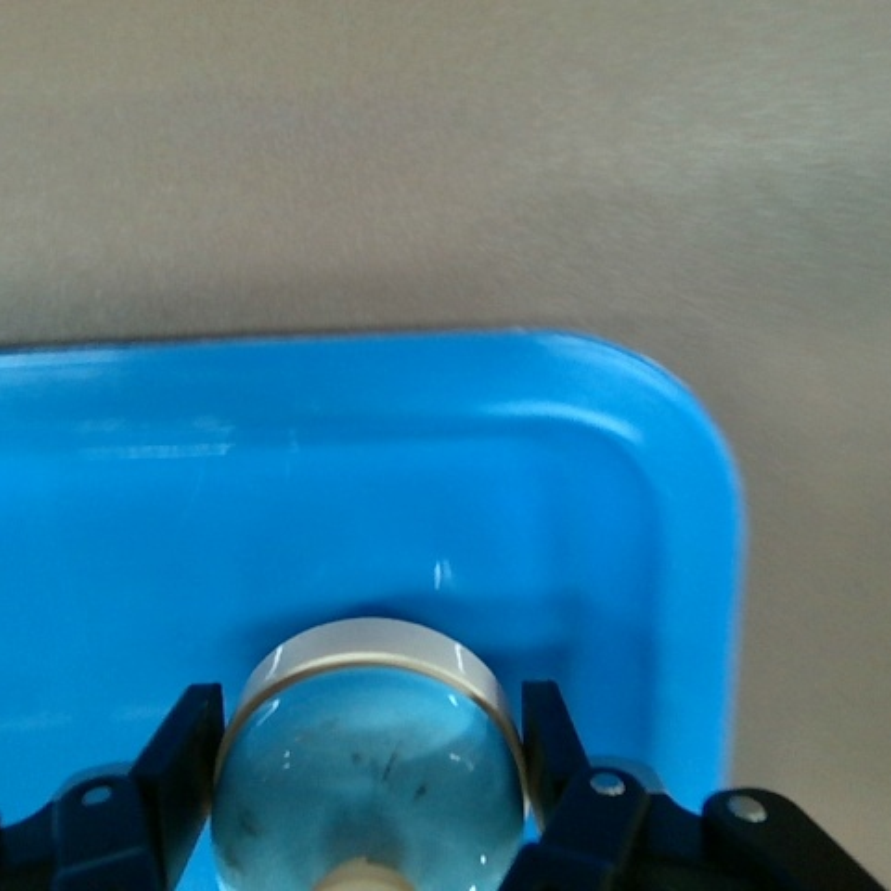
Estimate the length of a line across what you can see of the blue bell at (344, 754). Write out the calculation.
Physical span: about 5.6 cm
Endpoints: (218, 754), (522, 754)
Span in pixels = 522 - 218 = 304 px
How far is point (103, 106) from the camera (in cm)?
13.9
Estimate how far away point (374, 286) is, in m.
0.146
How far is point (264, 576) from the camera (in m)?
0.160
